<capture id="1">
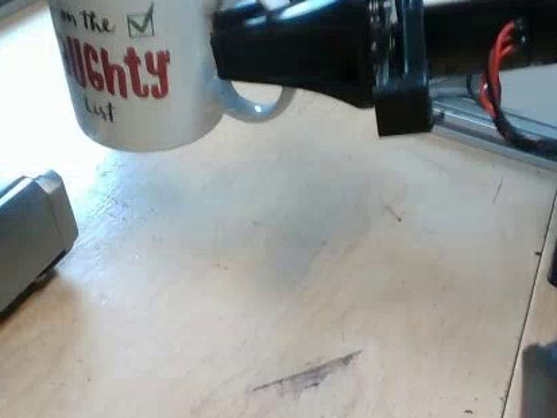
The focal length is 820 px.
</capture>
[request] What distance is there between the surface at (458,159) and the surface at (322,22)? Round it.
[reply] ~12 inches
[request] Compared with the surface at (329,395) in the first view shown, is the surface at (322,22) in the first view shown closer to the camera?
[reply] yep
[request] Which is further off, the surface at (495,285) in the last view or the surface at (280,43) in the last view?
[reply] the surface at (495,285) in the last view
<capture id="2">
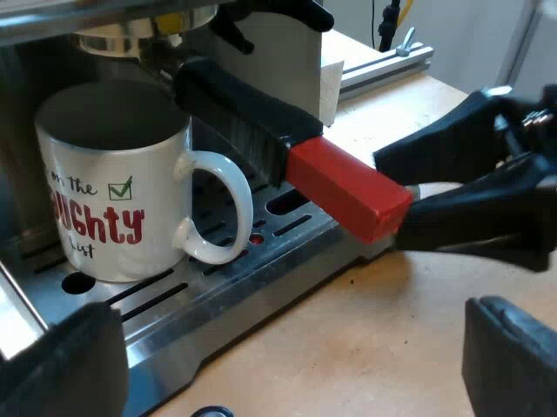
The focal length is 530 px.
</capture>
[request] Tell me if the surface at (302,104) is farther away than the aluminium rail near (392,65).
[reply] nope
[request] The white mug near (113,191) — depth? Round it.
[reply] ~11 inches
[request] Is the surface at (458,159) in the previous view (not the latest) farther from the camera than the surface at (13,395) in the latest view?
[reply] yep
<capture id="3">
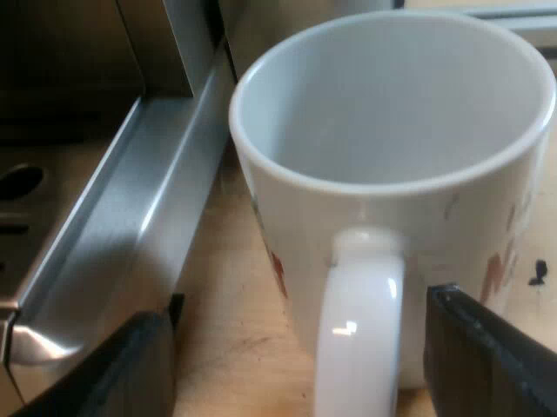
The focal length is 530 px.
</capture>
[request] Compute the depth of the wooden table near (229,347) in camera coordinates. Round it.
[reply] ~8 inches
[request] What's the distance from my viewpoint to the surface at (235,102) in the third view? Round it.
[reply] ~6 inches
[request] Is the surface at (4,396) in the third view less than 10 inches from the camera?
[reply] yep
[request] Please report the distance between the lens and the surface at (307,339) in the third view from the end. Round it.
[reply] ~17 inches
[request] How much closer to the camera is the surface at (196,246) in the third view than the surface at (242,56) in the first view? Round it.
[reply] 5 inches
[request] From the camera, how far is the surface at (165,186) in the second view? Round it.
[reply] ~11 inches
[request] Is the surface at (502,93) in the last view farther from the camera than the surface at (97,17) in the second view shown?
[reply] nope
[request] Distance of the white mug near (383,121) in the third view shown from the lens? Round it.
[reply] ~7 inches
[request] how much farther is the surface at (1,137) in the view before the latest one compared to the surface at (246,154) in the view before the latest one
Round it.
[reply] ~3 inches
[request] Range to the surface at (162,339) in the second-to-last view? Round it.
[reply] ~12 inches
